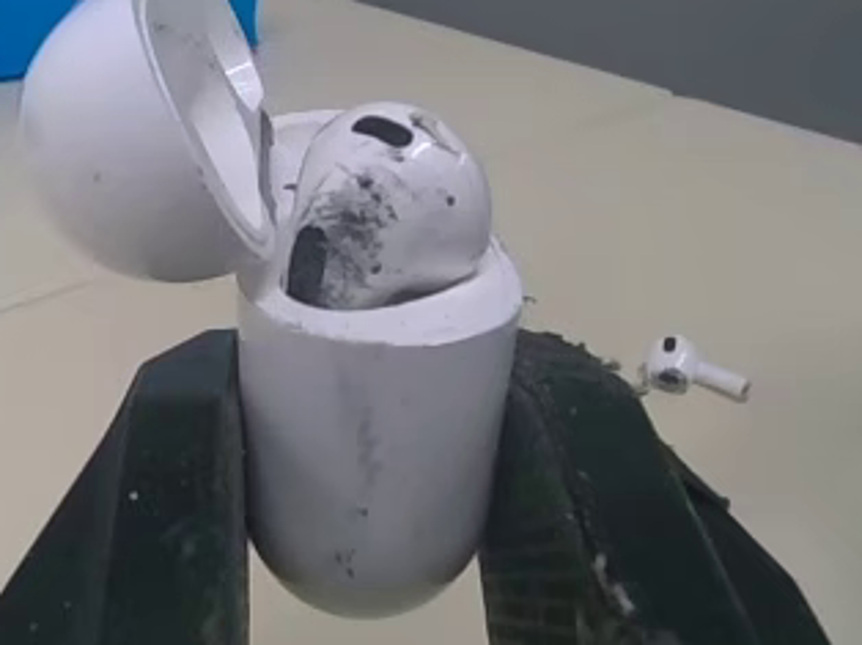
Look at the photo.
Question: Would you mind estimating how wide the earbud seen at (393, 226) is? (in centimeters)
Answer: Probably around 1.3 centimeters.

Question: distance camera the earbud seen at (393, 226)
(in centimeters)
Answer: Its depth is about 7.1 centimeters.

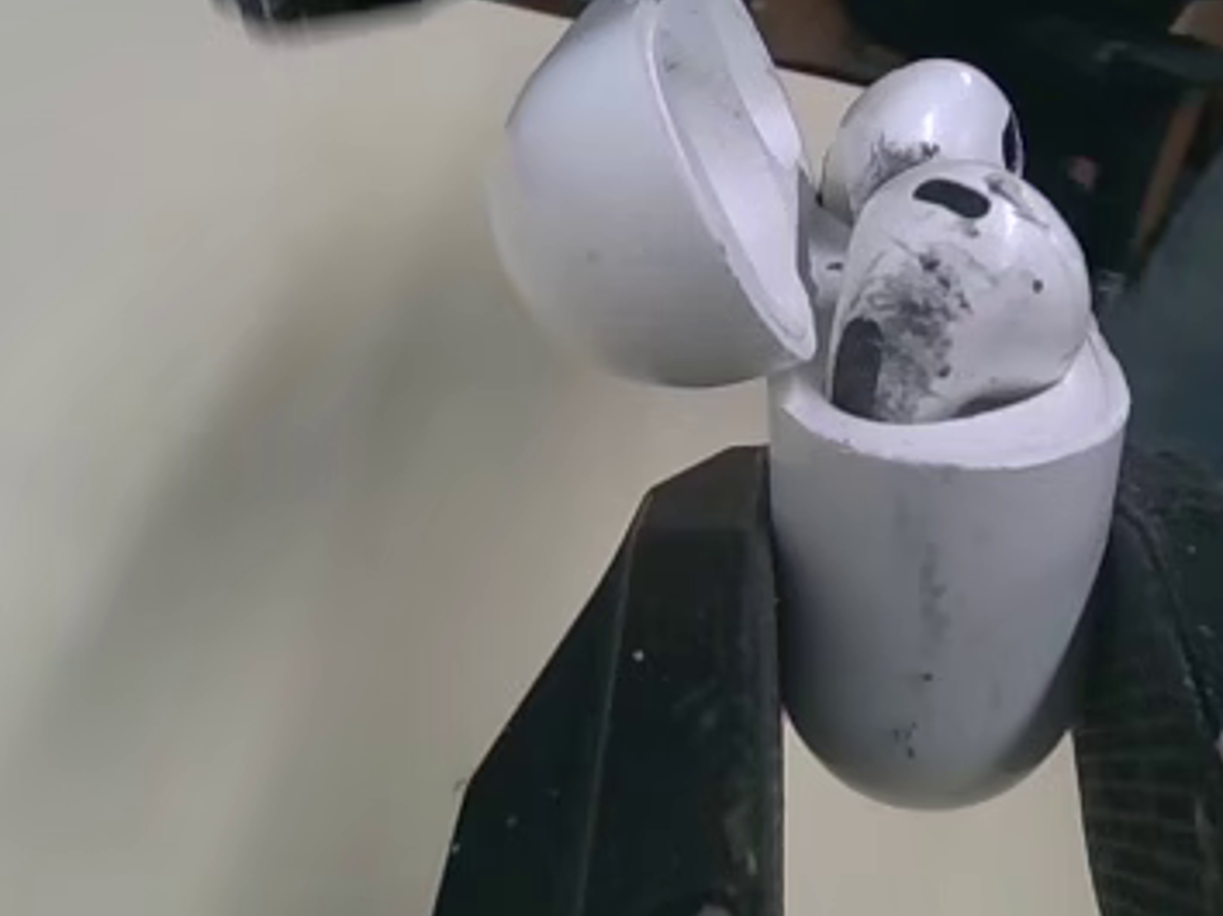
Question: Would you mind estimating how wide the white earbud seen at (965, 298) is? (in centimeters)
Answer: Probably around 1.3 centimeters.

Question: distance camera the white earbud seen at (965, 298)
(in centimeters)
Answer: Its depth is about 7.2 centimeters.

